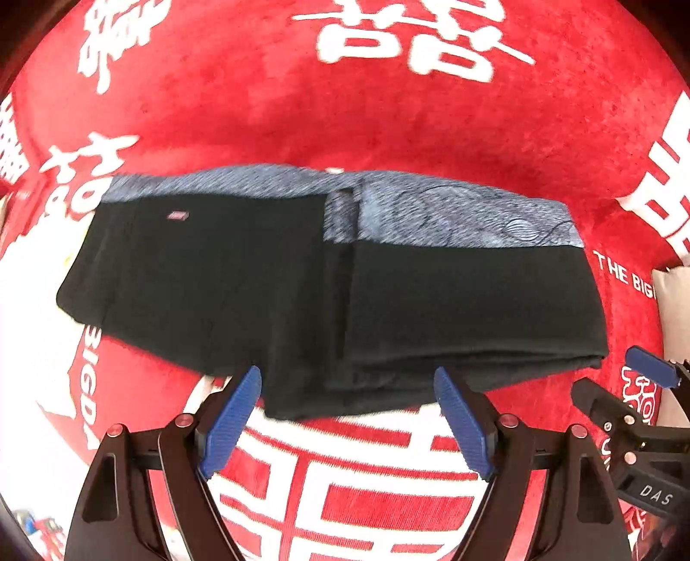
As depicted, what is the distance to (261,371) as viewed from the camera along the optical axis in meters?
0.186

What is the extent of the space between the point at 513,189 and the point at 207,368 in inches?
13.69

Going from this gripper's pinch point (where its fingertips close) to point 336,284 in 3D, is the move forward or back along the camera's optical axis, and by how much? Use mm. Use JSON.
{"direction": "forward", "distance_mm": 56}

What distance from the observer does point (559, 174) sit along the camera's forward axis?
0.627 ft

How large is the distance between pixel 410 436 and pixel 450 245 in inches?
5.75

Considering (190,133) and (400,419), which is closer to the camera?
(400,419)

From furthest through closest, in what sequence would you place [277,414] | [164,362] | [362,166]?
1. [362,166]
2. [164,362]
3. [277,414]

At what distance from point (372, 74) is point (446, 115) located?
7.4 cm

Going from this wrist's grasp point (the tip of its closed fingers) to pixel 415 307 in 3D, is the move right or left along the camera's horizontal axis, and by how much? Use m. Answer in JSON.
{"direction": "right", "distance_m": 0.043}

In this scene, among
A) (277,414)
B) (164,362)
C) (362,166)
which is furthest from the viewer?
(362,166)

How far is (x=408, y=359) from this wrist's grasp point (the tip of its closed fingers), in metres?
0.045

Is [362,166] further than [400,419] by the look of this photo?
Yes

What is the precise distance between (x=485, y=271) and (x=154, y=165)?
1.330ft

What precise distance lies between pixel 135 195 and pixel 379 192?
0.265m

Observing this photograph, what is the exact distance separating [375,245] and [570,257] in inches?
7.36

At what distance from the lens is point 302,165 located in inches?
10.79

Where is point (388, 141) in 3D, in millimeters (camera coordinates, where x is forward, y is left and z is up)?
(237, -42, 154)

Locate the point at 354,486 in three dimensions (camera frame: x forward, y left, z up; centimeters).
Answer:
(16.9, -0.6, -15.1)

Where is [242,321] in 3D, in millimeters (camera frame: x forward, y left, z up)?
(199, 83, -22)

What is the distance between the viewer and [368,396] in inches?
6.46

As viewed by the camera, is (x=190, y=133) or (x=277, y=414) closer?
(x=277, y=414)

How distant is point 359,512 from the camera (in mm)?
163

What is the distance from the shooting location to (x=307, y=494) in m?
0.169

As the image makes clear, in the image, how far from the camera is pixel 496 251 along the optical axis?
0.180m

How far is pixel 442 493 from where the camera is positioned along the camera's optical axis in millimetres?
163

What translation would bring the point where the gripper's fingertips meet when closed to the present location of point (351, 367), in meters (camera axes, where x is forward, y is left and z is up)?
(0.026, -0.003, -0.010)

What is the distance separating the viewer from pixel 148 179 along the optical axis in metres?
0.220
